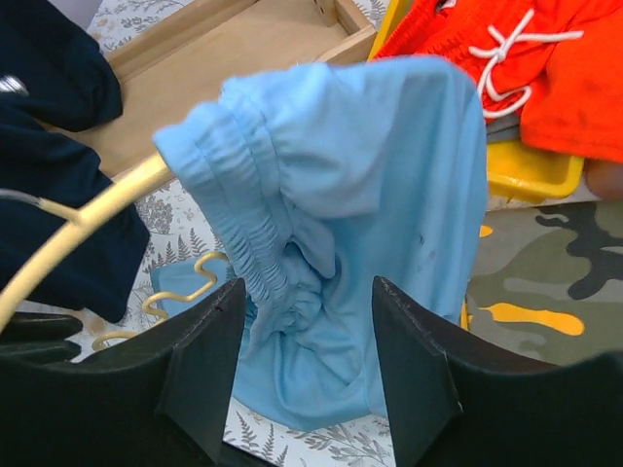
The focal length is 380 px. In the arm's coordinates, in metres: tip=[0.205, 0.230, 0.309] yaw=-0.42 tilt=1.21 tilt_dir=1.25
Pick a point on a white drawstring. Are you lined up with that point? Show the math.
White drawstring: pixel (496, 55)
Spot straight below the gripper: (375, 337)
Error right in the image ≈ 0.149 m
Error up in the image ≈ 0.287 m
Image right, in the arm's axes = (cos(yaw), sin(yaw)) = (cos(-0.42), sin(-0.42)) = (0.913, -0.408)
Image up, in the arm's axes = (-sin(yaw), cos(yaw)) = (0.408, 0.913)
Move = error right · image right + error up · image up = 0.149 · (0.913, -0.408) + 0.287 · (0.408, 0.913) = (0.253, 0.201) m
New position = tip + move = (0.205, 0.230) + (0.253, 0.201) = (0.458, 0.431) m
Length of the move = √(0.253² + 0.201²) = 0.323 m
Lined up (within 0.02 m)? 0.323 ≥ 0.02, so no
